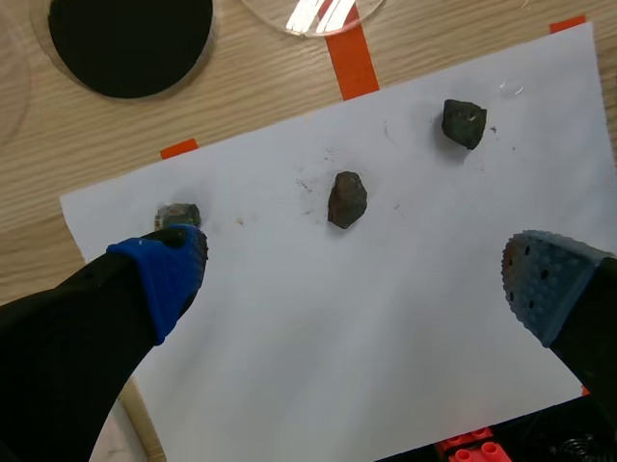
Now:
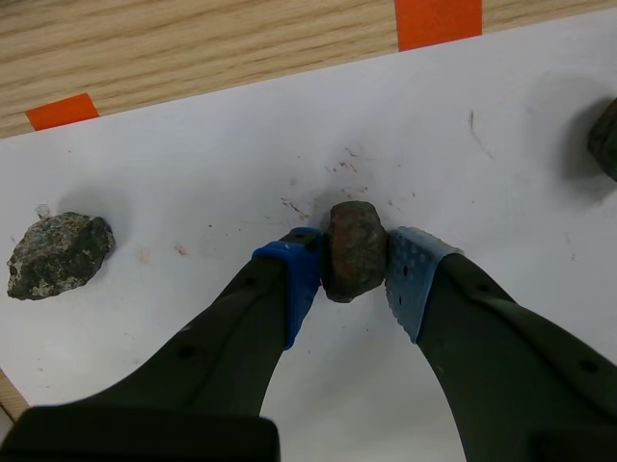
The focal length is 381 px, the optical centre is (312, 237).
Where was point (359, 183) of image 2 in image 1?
[335, 167]
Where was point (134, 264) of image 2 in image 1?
[212, 234]
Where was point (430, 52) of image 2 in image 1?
[358, 100]
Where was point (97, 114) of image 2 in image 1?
[198, 147]
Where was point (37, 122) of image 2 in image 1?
[164, 155]
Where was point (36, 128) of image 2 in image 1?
[163, 158]
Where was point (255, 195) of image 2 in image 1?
[282, 181]
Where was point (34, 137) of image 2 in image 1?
[162, 163]
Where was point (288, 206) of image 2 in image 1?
[300, 184]
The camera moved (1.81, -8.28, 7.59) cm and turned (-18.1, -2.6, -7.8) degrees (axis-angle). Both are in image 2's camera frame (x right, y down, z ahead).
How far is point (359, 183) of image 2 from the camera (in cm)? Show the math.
Match in image 1: (335, 167)
Lens distortion: small
Corrected for the turn = (335, 167) rotated by (18.1, 2.6, 7.8) degrees = (376, 36)
Shift in y = 36 − 183 = -147 px
Pixels from centre = 36 − 237 = -201 px
Depth = (focal length × move down − pixels from centre × move ahead) ÷ shift = (381 × (-8.28) − (-201) × 7.59) ÷ (-147) = (-3154.68 − (-1525.59)) ÷ (-147) = -1629.09 ÷ (-147) = 11.1 cm
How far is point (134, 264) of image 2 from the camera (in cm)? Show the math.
Match in image 1: (212, 234)
Lens distortion: small
Corrected for the turn = (212, 234) rotated by (18.1, 2.6, 7.8) degrees = (235, 97)
Shift in y = 97 − 264 = -167 px
Pixels from centre = 97 − 237 = -140 px
Depth = (focal length × move down − pixels from centre × move ahead) ÷ shift = (381 × (-8.28) − (-140) × 7.59) ÷ (-167) = (-3154.68 − (-1062.6)) ÷ (-167) = -2092.08 ÷ (-167) = 12.5 cm
